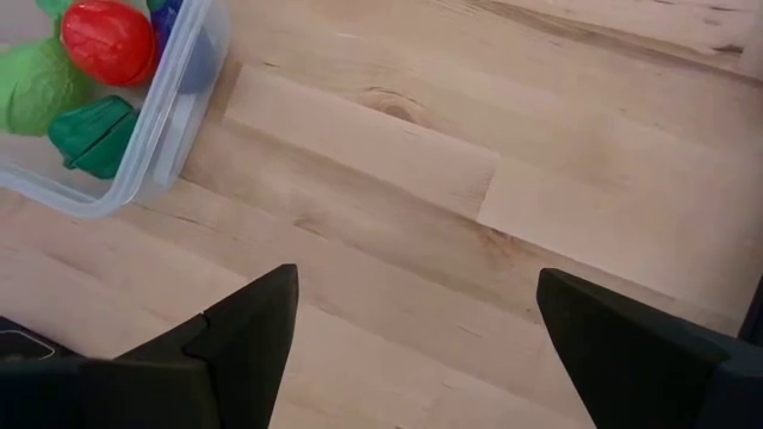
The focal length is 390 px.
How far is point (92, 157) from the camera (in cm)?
24.4
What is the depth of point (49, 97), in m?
0.253
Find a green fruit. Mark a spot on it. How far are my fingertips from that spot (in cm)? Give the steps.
Where the fingertips would meet: at (416, 282), depth: about 10.9 cm
Green fruit: at (43, 84), depth: about 25.0 cm
Forward = object depth - fingertip depth = 25.0 - 10.9 = 14.1 cm
Right of the fingertips: about -23.1 cm
Down from the fingertips: about -10.6 cm
Distance = sqrt(forward^2 + right^2 + down^2) = sqrt(14.1^2 + (-23.1)^2 + (-10.6)^2) = 29.1 cm
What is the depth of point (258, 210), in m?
0.268
